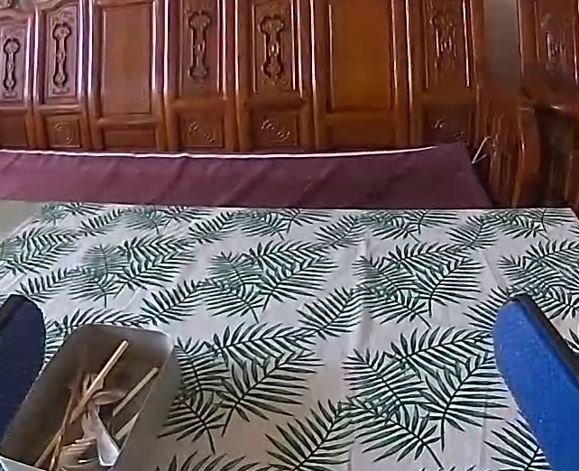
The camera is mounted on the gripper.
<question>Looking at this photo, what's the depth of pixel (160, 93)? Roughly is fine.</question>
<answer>Close to 63 in.</answer>
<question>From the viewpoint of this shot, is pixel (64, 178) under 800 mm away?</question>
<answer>No</answer>
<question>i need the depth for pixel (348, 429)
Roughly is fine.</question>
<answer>I'd estimate 20 in.</answer>
